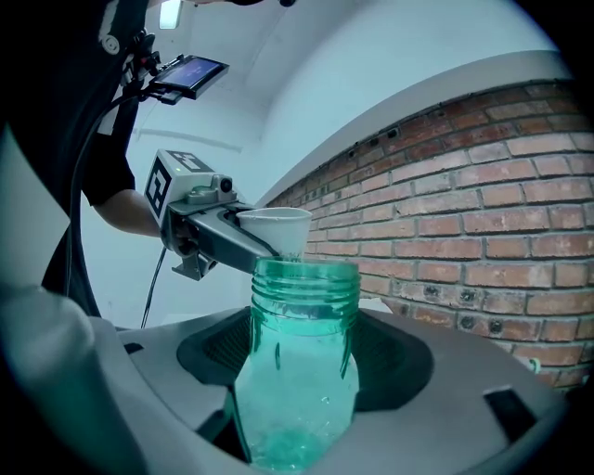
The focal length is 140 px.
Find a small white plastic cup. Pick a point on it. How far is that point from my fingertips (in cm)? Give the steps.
Where the fingertips would meet: at (291, 304), depth ≈ 10.7 cm
Small white plastic cup: at (283, 228), depth ≈ 11.4 cm
Ahead = object depth - fingertip depth = 11.4 - 10.7 = 0.7 cm
Right of the fingertips ≈ -0.7 cm
Down from the fingertips ≈ -6.1 cm
Straight-line distance = √(ahead² + right² + down²) = √(0.7² + (-0.7)² + (-6.1)²) = 6.2 cm
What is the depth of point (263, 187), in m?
1.01
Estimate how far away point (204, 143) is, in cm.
112.8
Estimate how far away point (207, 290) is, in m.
1.09
